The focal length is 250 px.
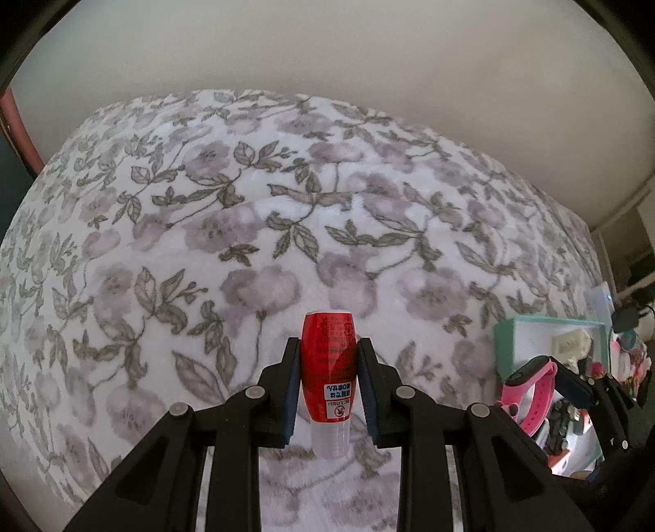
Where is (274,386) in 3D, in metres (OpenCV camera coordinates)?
(-0.019, 0.038, 0.084)

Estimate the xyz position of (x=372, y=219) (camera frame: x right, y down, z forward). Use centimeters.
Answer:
(4.5, -6.0, 23.8)

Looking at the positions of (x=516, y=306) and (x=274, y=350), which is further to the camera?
(x=516, y=306)

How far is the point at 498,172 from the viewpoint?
31.7cm

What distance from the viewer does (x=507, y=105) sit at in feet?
0.861

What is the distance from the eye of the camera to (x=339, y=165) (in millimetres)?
264

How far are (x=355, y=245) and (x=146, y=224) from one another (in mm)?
218

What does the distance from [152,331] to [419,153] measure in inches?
14.54

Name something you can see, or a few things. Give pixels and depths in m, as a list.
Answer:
- white fleece blanket (254, 229): 0.220 m

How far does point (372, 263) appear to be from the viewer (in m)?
0.222

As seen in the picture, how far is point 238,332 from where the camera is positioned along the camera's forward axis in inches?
7.33

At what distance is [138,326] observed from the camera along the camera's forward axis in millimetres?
173

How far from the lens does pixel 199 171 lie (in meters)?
0.242

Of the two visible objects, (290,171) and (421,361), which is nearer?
(421,361)

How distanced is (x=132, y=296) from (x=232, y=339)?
0.109 meters

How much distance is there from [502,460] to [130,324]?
0.260m

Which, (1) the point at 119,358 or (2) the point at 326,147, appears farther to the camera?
(2) the point at 326,147

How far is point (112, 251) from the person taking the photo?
189 millimetres
